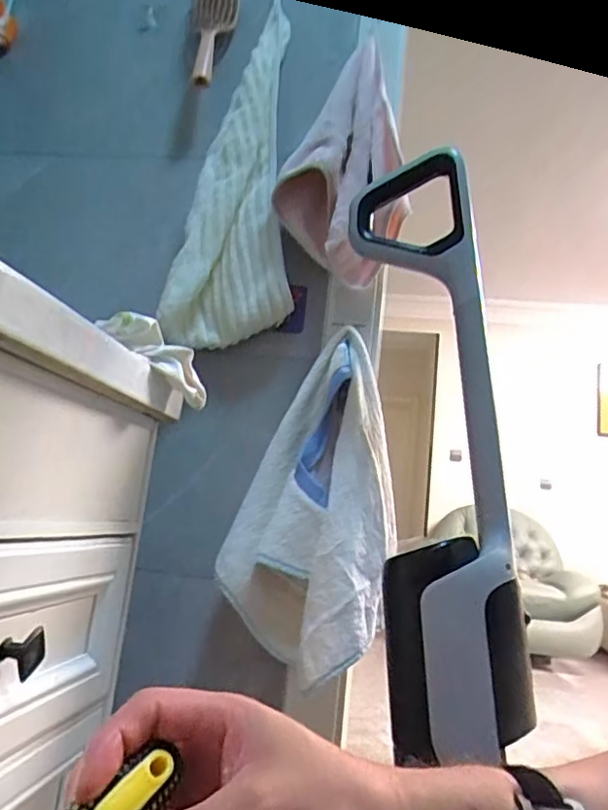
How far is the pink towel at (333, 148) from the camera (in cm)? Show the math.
Edge pixels: (373, 38), (353, 288)
True span ≈ 33.4 cm
Apparent span = √((373 - 353)² + (288 - 38)²) = 251 px
Focal length ≈ 610 px
Depth = focal length · true span / apparent span = 610 · 33.4 / 251 = 81.2 cm
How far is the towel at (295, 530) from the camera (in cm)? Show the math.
Edge pixels: (353, 328), (304, 690)
True span ≈ 44.1 cm
Apparent span = √((353 - 304)² + (690 - 328)²) = 365 px
Depth = focal length · true span / apparent span = 610 · 44.1 / 365 = 73.7 cm
